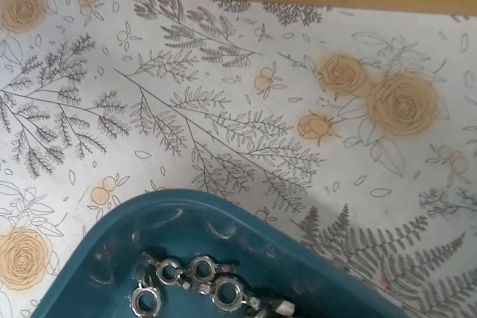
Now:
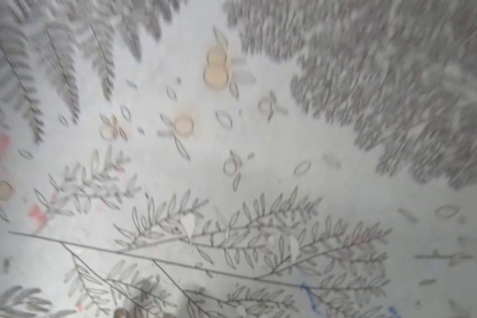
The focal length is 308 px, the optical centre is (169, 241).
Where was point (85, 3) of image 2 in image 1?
out of view
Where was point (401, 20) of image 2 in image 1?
out of view
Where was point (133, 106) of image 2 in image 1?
out of view
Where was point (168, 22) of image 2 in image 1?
out of view
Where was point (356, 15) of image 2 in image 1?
out of view
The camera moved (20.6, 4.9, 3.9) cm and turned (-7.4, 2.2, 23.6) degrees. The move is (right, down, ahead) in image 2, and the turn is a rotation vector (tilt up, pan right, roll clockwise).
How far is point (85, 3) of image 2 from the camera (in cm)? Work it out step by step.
Same point in image 1: out of view, so can't triangulate
Estimated depth ≈ 13.8 cm
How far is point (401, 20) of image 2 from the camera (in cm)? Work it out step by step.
Same point in image 1: out of view, so can't triangulate
Estimated depth ≈ 12.6 cm
